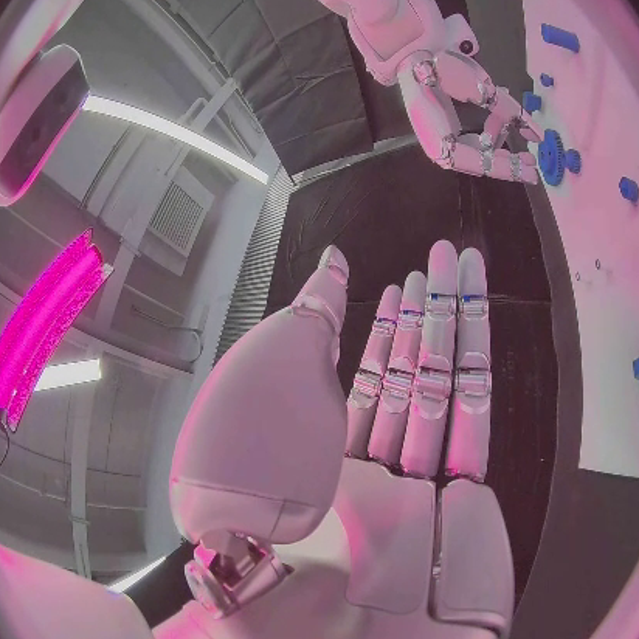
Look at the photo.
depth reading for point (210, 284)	1.86 m.
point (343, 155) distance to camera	1.14 m.
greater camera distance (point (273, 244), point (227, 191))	Point (227, 191).
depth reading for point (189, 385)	1.65 m.
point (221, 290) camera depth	1.76 m.
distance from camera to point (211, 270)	1.92 m.
